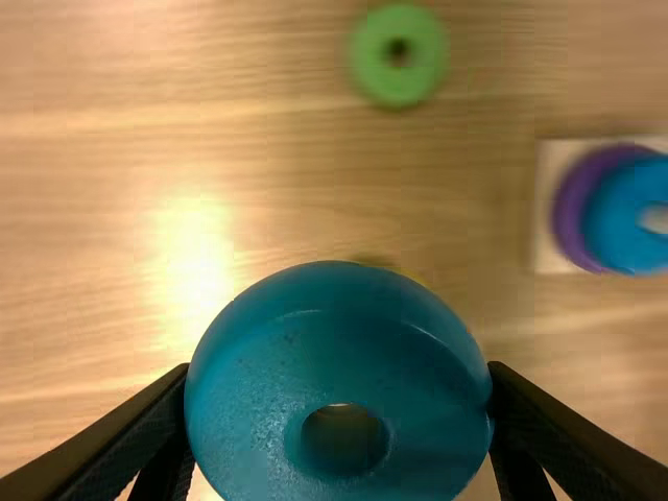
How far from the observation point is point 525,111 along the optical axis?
253mm

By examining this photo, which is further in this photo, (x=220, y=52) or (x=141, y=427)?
(x=220, y=52)

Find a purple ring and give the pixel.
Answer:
(573, 209)

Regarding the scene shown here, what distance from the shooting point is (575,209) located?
0.230m

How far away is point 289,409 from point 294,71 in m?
0.204

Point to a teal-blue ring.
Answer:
(252,365)

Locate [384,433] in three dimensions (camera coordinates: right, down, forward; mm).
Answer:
(9, 35, 77)

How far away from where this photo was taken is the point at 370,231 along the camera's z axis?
261 millimetres

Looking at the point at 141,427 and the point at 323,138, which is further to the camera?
the point at 323,138

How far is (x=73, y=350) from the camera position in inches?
10.13

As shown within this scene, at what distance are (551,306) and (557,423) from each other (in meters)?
0.261

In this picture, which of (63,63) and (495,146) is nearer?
(63,63)

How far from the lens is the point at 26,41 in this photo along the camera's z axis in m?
0.210

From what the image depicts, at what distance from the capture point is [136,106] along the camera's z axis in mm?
225

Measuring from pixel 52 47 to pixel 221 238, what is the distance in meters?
0.132

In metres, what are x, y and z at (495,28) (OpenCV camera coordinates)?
(0.093, -0.129, 0.237)

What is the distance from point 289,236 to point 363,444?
18.4cm

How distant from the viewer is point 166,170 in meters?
0.236

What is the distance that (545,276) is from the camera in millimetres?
286
